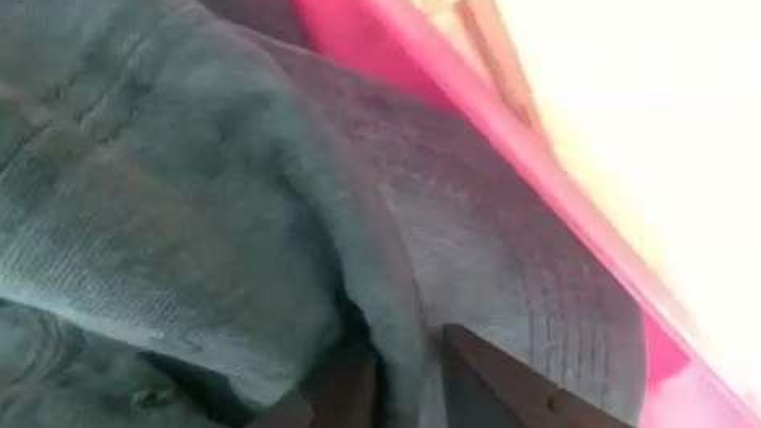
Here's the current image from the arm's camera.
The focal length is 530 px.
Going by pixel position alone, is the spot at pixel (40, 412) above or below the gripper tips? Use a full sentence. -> The spot at pixel (40, 412) appears below the gripper tips in the image.
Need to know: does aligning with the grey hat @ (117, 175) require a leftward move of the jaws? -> yes
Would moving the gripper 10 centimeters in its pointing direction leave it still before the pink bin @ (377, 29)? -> no
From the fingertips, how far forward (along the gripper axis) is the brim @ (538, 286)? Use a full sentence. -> The along-axis distance from the fingertips to the brim @ (538, 286) works out to 33 millimeters.
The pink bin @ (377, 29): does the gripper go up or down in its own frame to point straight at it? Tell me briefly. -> It's up.
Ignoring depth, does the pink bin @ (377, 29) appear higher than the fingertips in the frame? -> Yes.
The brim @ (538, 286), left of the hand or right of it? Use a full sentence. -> In this image, the brim @ (538, 286) sits on the gripper's right.
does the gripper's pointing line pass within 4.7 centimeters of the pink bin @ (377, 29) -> no
